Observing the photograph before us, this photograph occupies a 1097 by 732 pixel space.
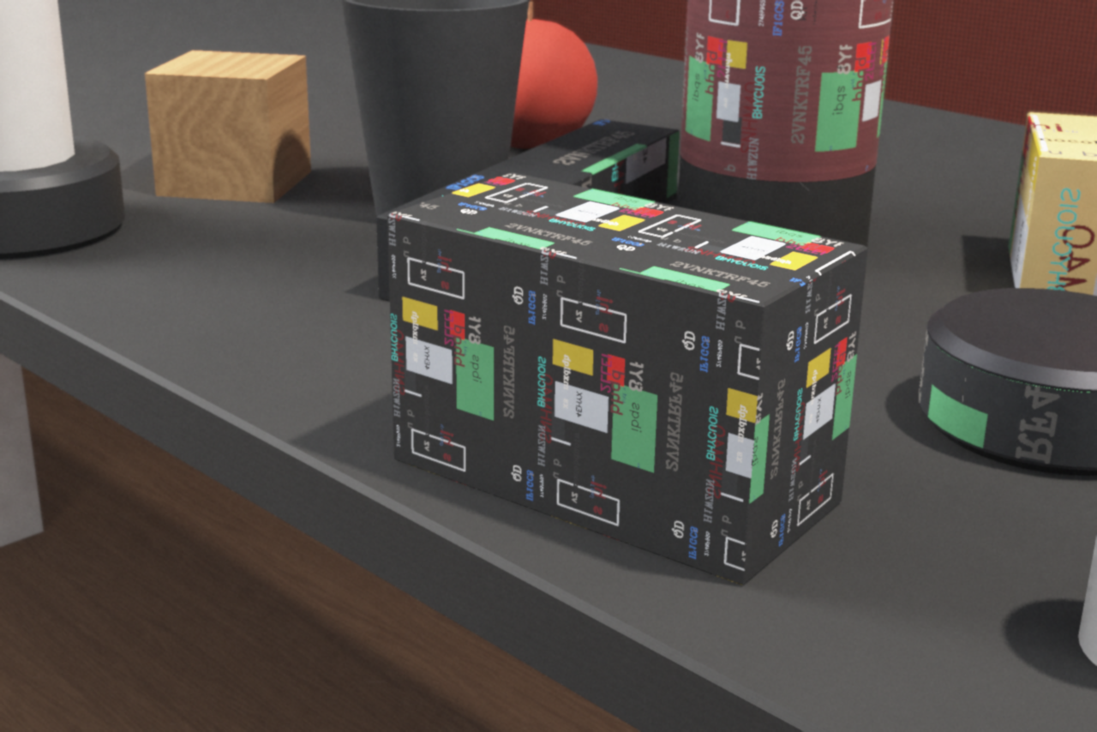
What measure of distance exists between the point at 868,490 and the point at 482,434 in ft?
0.390

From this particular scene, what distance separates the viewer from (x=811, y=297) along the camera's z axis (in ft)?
1.248

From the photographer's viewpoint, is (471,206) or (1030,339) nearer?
(471,206)

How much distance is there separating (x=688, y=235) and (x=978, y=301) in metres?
0.140

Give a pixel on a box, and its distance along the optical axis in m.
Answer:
(626, 364), 0.390 m

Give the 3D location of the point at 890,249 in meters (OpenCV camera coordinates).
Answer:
(0.156, -0.053, 0.664)

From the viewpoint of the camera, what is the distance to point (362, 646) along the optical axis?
194.2cm

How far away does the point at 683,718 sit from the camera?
363 mm

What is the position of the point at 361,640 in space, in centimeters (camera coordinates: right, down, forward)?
(-25.2, 36.9, 195.5)

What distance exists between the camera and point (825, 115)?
0.610 metres

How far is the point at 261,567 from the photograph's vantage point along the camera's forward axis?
2.129m

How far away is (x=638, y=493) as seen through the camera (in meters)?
0.401

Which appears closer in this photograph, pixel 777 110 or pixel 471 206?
pixel 471 206

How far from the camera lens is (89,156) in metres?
0.660

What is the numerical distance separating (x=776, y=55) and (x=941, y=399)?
0.192 metres

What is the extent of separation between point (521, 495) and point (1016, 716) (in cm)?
15.4

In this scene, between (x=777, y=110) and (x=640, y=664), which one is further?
(x=777, y=110)

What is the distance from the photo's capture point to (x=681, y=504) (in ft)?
1.290
